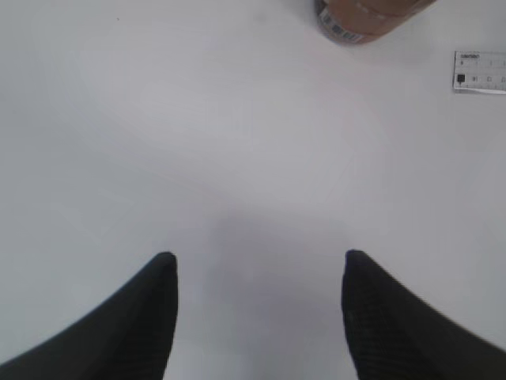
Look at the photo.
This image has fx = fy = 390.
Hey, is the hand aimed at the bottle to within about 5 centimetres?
nope
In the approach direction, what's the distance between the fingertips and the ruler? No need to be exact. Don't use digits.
eighteen centimetres
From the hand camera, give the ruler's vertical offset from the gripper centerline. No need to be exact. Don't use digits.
four centimetres up
